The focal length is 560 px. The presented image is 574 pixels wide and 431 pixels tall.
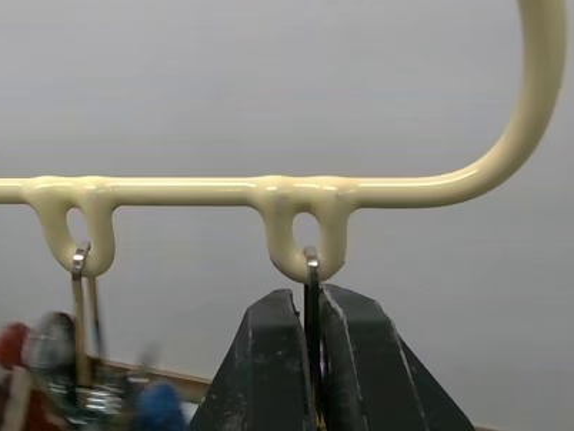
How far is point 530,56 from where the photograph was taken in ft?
0.287

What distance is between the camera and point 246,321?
0.085 m

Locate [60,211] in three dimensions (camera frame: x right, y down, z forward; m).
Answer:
(-0.050, -0.001, 0.121)

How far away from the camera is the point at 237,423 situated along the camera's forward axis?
0.066m

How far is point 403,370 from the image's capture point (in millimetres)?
73

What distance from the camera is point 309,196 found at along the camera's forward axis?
107mm

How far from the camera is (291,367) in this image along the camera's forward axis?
7.3cm

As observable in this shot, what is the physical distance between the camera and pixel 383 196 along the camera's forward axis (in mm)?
108

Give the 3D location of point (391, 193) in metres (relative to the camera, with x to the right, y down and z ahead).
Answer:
(0.020, -0.004, 0.108)

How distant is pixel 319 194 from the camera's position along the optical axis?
0.107m

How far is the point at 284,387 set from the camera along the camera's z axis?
7.0cm
